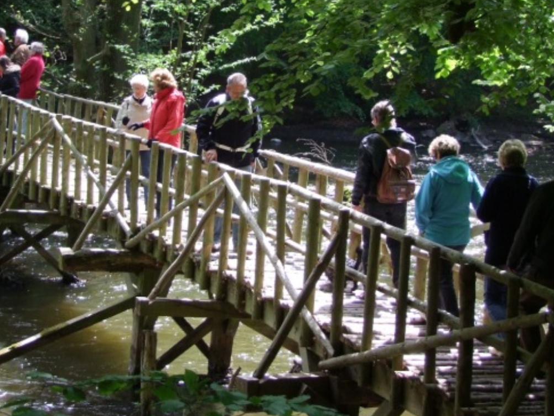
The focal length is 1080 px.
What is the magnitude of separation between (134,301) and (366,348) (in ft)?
13.8

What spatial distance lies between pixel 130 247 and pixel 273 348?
3700mm

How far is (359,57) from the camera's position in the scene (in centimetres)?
729

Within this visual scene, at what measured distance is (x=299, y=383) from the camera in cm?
729

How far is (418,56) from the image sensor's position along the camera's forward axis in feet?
24.3

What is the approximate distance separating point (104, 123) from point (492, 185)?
33.2 ft

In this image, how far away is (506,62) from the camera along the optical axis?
27.4 ft

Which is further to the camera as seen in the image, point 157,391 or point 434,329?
point 434,329

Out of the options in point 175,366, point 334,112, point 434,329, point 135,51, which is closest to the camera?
point 434,329

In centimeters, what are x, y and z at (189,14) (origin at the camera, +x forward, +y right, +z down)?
(2309, -190, -418)

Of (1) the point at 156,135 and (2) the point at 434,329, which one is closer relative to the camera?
(2) the point at 434,329

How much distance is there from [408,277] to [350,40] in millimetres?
1522

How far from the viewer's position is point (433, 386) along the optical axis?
21.1 ft

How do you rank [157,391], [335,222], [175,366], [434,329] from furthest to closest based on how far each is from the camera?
[175,366]
[335,222]
[434,329]
[157,391]

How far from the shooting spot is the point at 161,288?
9.70 meters

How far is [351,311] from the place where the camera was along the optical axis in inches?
323

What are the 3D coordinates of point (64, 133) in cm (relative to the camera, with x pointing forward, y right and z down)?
(1240, -247, -86)

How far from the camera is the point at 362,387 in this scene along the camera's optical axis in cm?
723

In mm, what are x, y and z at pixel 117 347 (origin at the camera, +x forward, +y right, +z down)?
(12799, -1903, 1658)

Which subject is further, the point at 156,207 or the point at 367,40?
the point at 156,207

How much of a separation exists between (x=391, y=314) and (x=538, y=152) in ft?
89.3

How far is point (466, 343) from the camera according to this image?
602cm

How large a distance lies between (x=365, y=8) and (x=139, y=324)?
167 inches
